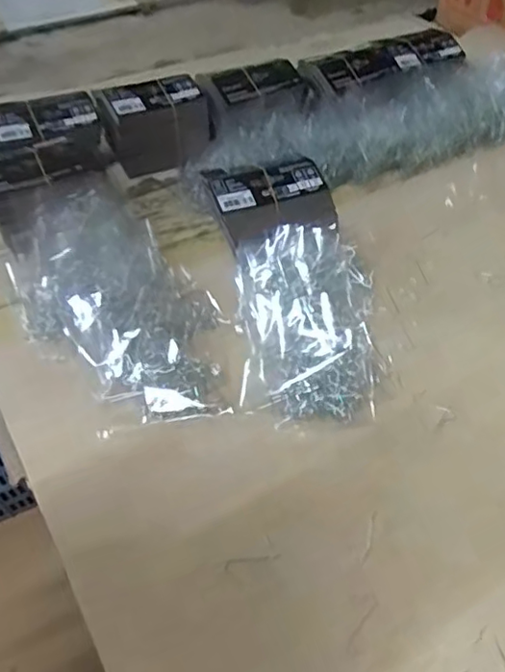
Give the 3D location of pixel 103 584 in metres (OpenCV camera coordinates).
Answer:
(-0.085, 0.144, 0.358)

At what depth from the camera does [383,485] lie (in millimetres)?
400

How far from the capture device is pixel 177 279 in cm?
51.5

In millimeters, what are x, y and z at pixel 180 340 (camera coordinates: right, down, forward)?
(-55, 4, 486)

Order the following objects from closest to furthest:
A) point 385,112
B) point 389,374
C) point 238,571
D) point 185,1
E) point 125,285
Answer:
point 238,571 < point 389,374 < point 125,285 < point 385,112 < point 185,1

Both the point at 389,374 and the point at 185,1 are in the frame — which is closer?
the point at 389,374

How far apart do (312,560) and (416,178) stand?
44.2 centimetres

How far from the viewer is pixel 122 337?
480 mm

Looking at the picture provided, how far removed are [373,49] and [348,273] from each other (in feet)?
1.114

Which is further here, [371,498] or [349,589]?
[371,498]

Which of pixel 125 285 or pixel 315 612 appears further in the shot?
pixel 125 285

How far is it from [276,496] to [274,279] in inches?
7.36

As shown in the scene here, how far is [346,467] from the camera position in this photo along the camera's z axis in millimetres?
412

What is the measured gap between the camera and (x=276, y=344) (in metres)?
0.476

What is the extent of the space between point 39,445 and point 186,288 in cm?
16.5

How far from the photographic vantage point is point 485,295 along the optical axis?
0.523m

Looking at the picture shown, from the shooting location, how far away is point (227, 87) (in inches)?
25.84

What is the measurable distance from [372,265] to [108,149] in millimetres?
309

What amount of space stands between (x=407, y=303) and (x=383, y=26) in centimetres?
66.8

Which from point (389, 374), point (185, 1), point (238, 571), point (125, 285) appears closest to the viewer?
point (238, 571)

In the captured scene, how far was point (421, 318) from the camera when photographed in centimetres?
50.0

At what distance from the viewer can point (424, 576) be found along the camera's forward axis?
355 millimetres

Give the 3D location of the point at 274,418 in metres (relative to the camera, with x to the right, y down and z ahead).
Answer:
(0.017, 0.060, 0.434)
